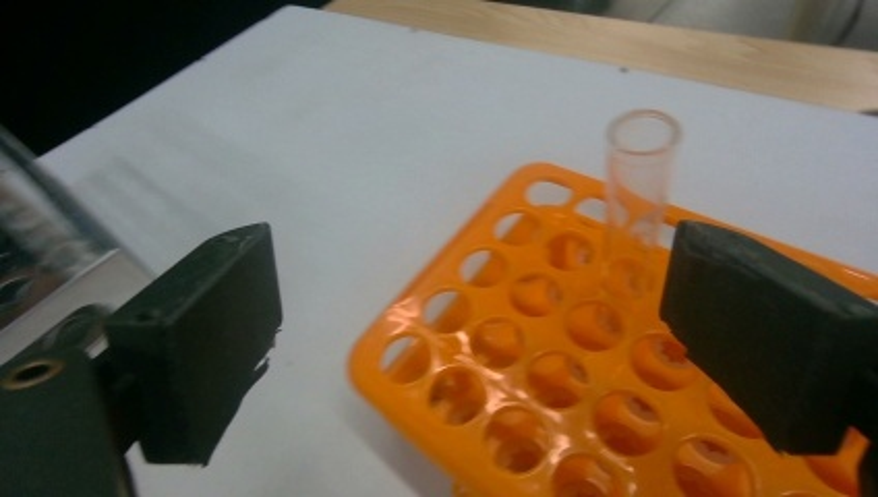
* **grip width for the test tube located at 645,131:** 14 mm.
